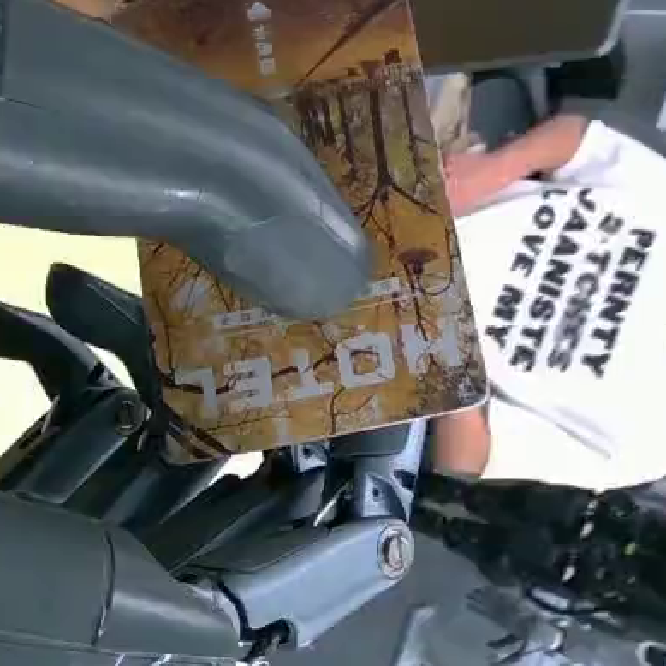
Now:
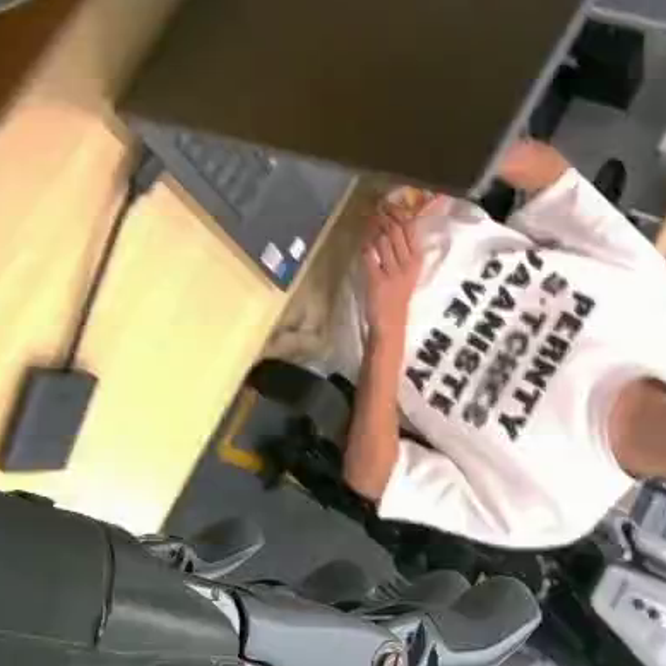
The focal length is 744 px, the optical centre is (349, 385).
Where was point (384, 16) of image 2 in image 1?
out of view
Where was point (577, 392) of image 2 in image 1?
[655, 321]
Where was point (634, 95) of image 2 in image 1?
[621, 86]
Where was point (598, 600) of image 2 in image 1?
out of view
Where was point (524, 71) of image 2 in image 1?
out of view
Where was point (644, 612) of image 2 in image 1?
out of view
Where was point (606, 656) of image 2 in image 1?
out of view
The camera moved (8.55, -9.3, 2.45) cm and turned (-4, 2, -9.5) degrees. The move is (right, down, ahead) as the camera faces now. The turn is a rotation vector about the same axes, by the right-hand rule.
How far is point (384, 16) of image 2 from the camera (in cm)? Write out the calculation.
Match in image 1: out of view, so can't triangulate
Estimated depth ~ 34.8 cm
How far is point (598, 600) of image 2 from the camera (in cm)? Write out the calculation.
Match in image 1: out of view, so can't triangulate
Estimated depth ~ 197.0 cm
